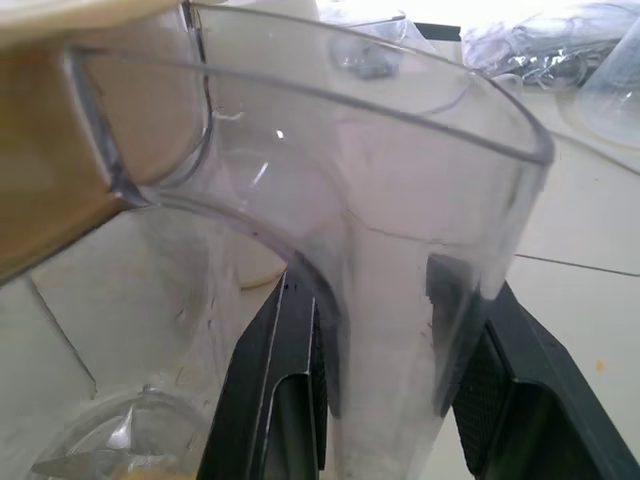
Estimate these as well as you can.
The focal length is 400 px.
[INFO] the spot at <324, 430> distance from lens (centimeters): 7.3
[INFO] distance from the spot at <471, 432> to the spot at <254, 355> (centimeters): 4.2
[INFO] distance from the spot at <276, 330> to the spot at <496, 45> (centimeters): 47.5
